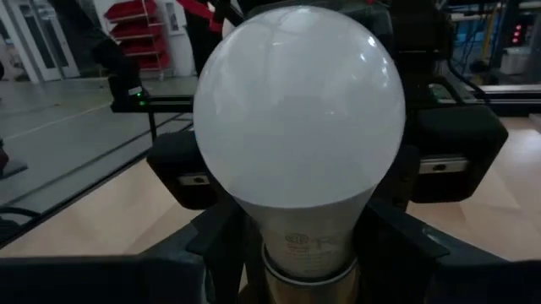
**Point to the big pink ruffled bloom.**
big pink ruffled bloom not visible

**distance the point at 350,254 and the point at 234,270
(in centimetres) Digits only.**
4.2

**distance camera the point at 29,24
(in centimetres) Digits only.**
351.5

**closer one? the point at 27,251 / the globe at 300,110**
globe at 300,110

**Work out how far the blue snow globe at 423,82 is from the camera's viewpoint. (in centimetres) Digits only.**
can't see any blue snow globe

